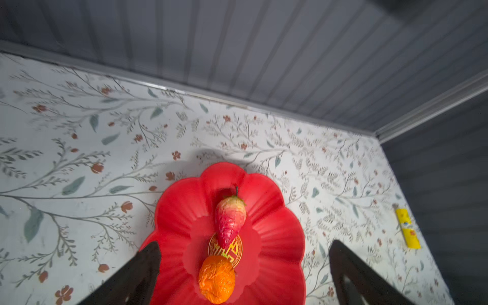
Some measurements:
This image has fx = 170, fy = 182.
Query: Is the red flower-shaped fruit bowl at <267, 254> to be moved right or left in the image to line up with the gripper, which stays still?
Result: Left.
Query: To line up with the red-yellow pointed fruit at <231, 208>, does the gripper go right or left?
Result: Left.
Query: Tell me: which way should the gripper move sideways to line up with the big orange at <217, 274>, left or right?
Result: Left.
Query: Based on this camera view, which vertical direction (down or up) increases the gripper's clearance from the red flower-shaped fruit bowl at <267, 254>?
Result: Up.
